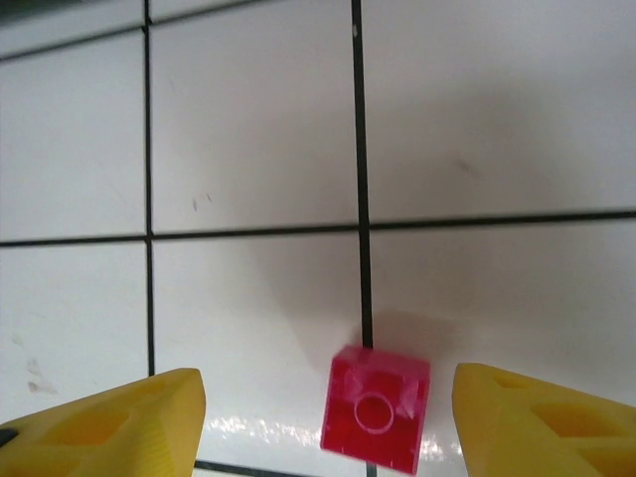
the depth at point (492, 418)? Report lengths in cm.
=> 7.3 cm
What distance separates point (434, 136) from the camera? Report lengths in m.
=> 0.145 m
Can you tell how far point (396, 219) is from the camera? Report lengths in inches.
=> 5.8 in
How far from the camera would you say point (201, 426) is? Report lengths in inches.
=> 3.6 in
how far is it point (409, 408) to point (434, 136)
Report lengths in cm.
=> 9.6 cm
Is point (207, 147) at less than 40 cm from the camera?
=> Yes
